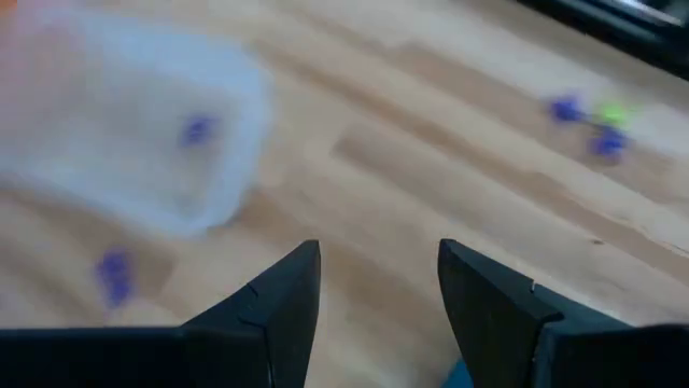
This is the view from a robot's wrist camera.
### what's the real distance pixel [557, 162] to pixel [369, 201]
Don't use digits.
fifteen centimetres

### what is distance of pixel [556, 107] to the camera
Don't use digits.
twenty-seven centimetres

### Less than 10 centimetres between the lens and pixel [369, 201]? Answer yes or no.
no

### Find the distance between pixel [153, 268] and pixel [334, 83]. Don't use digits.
twenty-one centimetres

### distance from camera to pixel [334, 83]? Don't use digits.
twenty-nine centimetres

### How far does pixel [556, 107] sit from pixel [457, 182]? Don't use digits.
ten centimetres

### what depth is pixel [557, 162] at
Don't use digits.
twenty-seven centimetres

